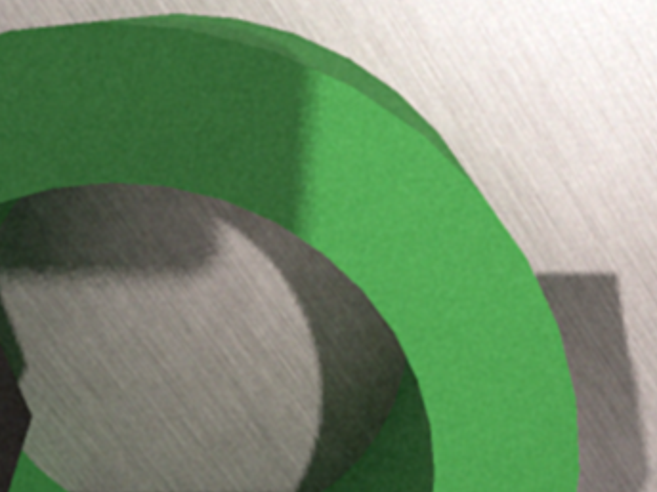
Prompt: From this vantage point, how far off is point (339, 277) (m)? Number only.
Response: 0.158

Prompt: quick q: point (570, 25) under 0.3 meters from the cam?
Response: yes

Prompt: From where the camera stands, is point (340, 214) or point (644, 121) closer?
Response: point (340, 214)

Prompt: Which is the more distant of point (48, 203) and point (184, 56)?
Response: point (48, 203)

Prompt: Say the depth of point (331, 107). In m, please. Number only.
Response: 0.102

